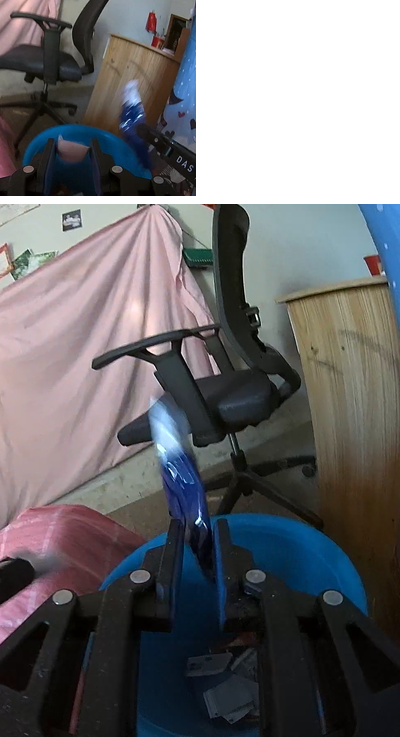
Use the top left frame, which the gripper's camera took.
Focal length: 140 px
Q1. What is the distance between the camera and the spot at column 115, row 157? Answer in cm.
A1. 34.1 cm.

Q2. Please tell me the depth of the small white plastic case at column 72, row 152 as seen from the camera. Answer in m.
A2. 0.112 m.

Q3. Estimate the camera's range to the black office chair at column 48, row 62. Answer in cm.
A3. 49.3 cm.

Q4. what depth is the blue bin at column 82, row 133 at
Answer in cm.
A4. 34.0 cm.

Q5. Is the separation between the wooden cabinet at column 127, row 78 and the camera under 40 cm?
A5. No.

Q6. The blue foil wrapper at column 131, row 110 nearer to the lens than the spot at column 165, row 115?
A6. Yes.

